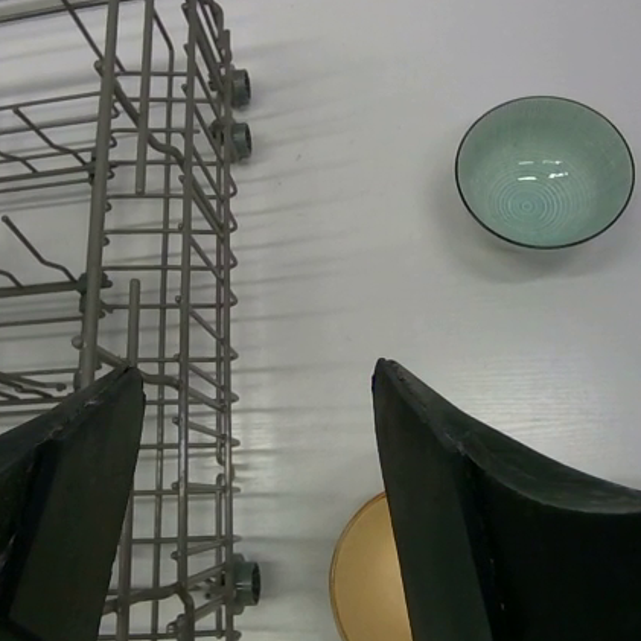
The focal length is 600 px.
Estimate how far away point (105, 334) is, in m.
0.45
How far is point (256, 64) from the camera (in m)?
0.52
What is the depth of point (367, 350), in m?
0.43
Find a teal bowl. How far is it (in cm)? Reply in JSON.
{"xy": [544, 166], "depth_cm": 41.9}
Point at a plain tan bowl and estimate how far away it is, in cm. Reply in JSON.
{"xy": [364, 573], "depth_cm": 36.5}
